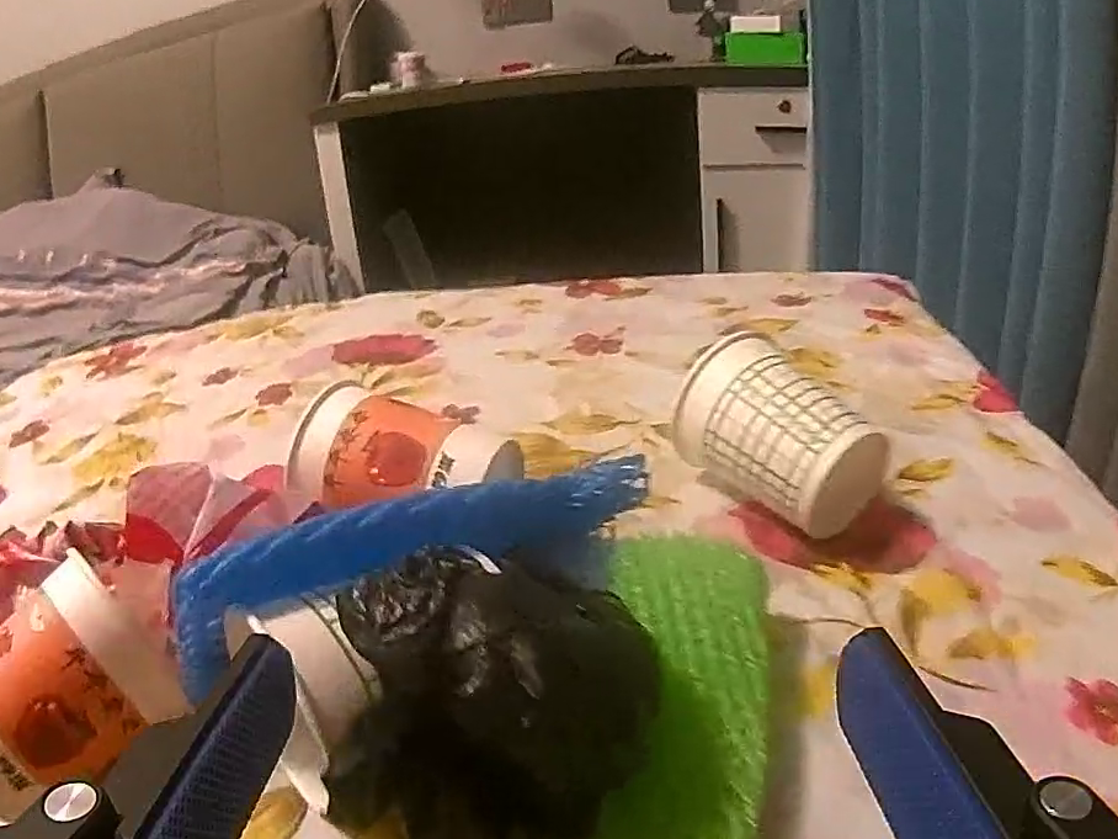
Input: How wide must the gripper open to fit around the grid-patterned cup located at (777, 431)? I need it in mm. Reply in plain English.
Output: A gripper closing on the grid-patterned cup located at (777, 431) needs an opening of about 57 mm.
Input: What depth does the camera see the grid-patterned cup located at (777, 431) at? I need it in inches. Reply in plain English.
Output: The distance from the camera to the grid-patterned cup located at (777, 431) is 11.7 in.
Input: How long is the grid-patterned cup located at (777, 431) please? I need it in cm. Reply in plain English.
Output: The longest side of the grid-patterned cup located at (777, 431) is approximately 9.5 cm.
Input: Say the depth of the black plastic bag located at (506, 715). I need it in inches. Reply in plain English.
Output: Seen from the camera, the black plastic bag located at (506, 715) lies at a depth of 6.0 in.
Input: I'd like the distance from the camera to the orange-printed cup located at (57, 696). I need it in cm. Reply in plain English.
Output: Along the camera's viewing axis, the orange-printed cup located at (57, 696) is 18.7 cm out.
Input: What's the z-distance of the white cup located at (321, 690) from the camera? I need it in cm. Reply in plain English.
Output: The camera is separated from the white cup located at (321, 690) by 17.9 cm.
